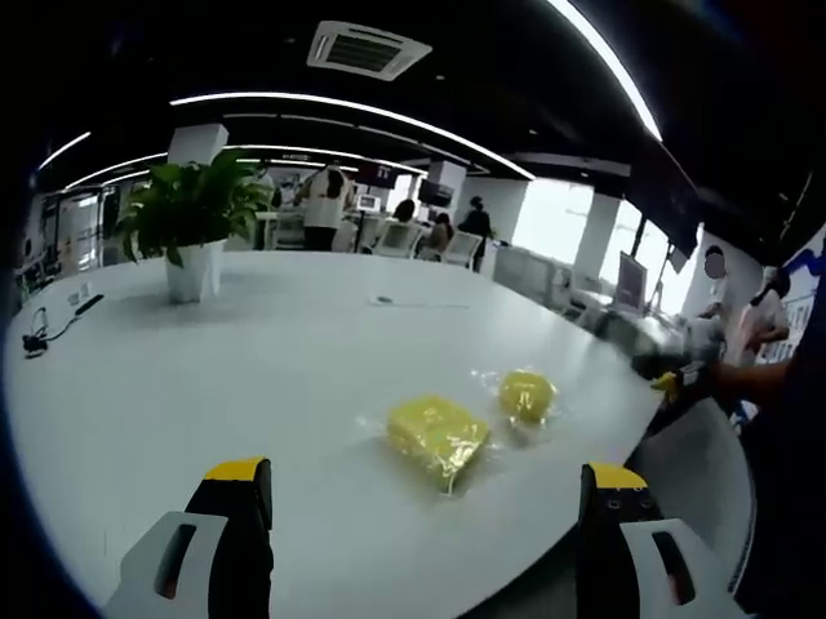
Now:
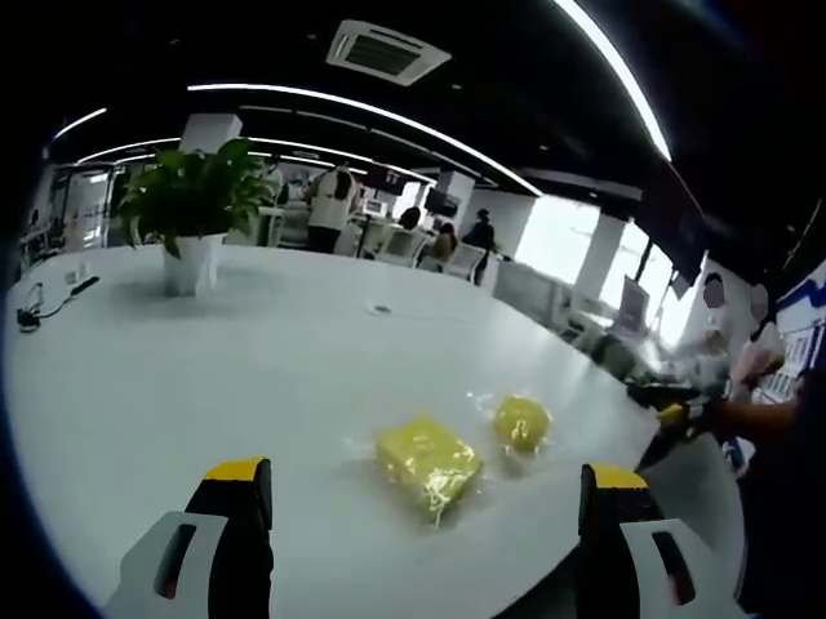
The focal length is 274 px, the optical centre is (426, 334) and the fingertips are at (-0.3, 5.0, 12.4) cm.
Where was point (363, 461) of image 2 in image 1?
[373, 438]
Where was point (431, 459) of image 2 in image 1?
[440, 431]
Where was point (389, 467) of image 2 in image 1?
[400, 440]
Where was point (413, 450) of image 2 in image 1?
[423, 423]
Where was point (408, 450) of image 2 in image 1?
[418, 424]
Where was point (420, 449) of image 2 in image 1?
[429, 422]
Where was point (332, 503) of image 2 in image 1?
[345, 479]
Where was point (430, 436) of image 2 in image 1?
[438, 410]
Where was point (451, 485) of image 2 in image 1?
[461, 453]
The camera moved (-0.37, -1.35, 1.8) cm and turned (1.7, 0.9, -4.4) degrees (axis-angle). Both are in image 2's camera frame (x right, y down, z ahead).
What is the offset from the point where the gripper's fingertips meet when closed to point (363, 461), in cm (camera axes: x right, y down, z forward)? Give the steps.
Same point in image 1: (373, 438)
Lens distortion: too large to triangulate
Depth ~ 24.9 cm
Right of the camera ~ -6.4 cm
Down from the camera ~ 12.7 cm
From the fingertips = (right, down, depth) - fingertips = (-6.4, 12.7, 24.9) - (-0.3, 5.0, 12.4) = (-6.1, 7.7, 12.5) cm
Between the fingers? no
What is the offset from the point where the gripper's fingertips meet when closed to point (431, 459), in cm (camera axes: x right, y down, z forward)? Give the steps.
Same point in image 1: (440, 431)
Lens distortion: too large to triangulate
Depth ~ 22.9 cm
Right of the camera ~ 0.5 cm
Down from the camera ~ 11.3 cm
From the fingertips = (right, down, depth) - fingertips = (0.5, 11.3, 22.9) - (-0.3, 5.0, 12.4) = (0.8, 6.3, 10.5) cm
Between the fingers? no
